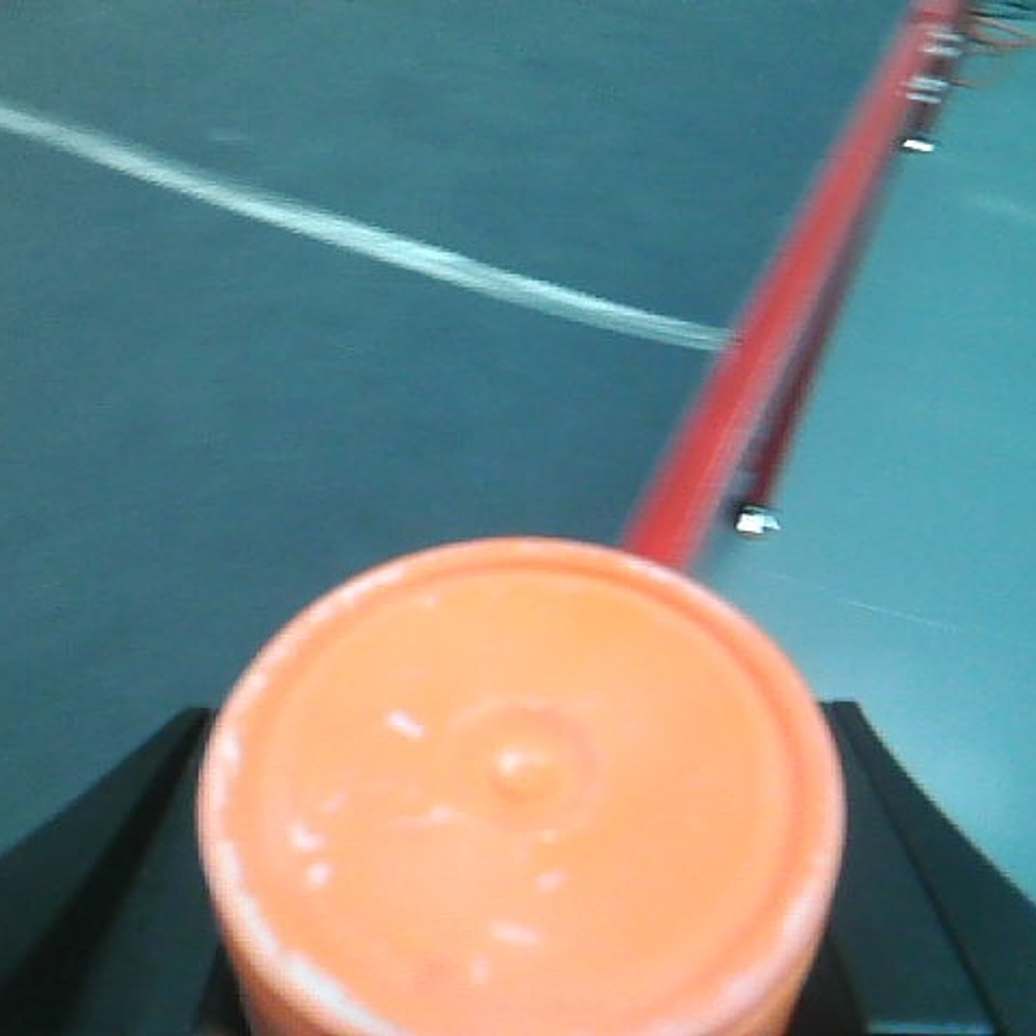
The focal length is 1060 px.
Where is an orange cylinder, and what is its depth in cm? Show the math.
Position in the image: (523, 793)
Edge pixels: (201, 787), (840, 787)
Span in pixels = 840 − 201 = 639 px
Real span ≈ 5.1 cm
Distance from the camera = focal length × real span ÷ span in pixels = 1060 × 5.1 ÷ 639 = 8.5 cm
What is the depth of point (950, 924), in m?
0.082
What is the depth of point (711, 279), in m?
0.773
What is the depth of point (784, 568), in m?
1.540
